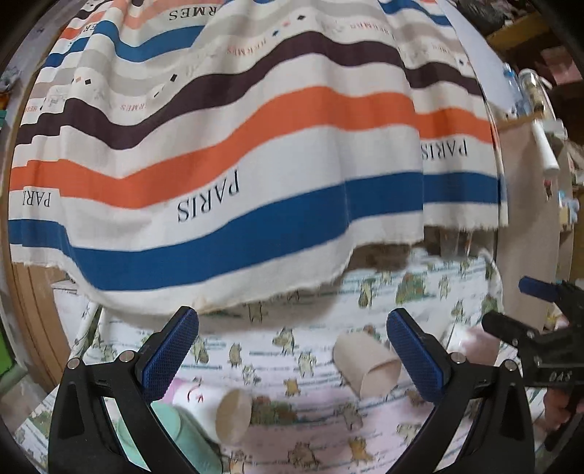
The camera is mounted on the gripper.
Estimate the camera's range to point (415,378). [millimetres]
70 mm.
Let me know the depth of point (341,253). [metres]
0.282 m.
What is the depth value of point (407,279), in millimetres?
387 mm.
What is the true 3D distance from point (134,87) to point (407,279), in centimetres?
71.6 cm.
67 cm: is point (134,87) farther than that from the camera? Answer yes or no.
No.
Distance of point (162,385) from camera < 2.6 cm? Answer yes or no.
No.
